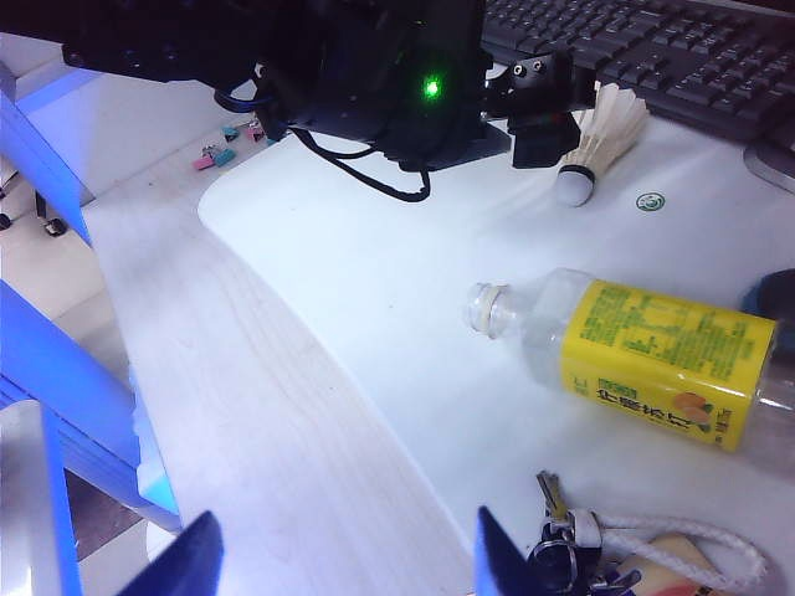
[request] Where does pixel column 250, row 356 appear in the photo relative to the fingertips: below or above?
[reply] above
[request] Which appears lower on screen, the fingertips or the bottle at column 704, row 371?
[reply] the fingertips
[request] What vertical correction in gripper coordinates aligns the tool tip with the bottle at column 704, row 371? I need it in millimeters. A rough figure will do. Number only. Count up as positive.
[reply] -76
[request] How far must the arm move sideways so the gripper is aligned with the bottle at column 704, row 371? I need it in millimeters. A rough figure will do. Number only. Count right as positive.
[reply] 138
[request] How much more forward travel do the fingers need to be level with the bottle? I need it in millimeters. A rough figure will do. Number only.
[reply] 135
